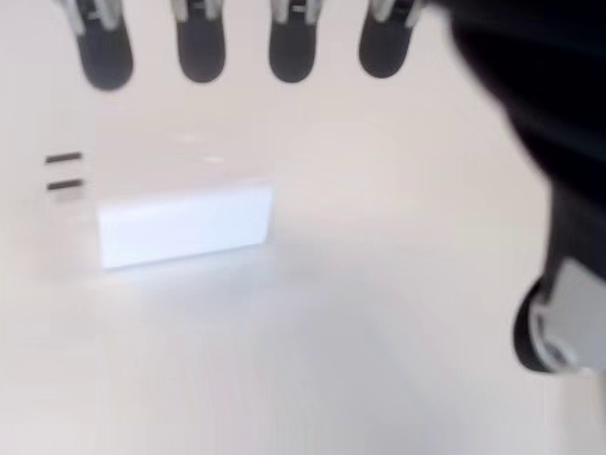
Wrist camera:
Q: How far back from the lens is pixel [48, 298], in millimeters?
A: 188
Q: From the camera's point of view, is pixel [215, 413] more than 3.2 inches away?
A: yes
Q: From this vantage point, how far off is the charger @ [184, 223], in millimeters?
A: 205
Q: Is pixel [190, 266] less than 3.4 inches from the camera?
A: no
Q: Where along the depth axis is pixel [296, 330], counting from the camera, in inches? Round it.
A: 8
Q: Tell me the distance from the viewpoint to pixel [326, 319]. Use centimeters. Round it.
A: 20
